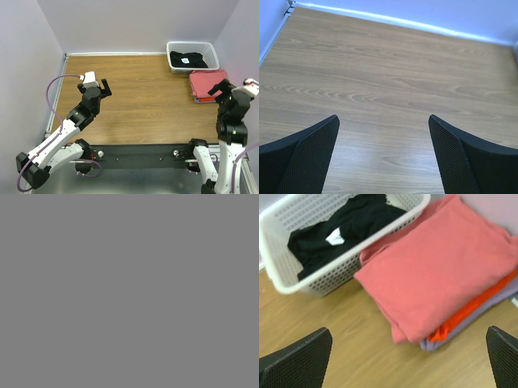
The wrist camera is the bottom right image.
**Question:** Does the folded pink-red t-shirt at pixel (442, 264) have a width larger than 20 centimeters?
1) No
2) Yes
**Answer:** 2

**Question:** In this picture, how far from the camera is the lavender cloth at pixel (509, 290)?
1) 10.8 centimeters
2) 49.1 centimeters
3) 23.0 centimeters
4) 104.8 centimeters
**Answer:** 2

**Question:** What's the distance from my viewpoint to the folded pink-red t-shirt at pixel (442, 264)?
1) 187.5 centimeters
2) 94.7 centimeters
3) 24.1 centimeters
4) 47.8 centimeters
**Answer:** 4

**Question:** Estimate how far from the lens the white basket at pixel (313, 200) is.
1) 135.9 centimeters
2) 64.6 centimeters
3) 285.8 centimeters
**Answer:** 2

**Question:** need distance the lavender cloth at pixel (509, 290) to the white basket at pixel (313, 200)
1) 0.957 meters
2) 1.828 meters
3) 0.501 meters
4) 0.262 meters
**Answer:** 3

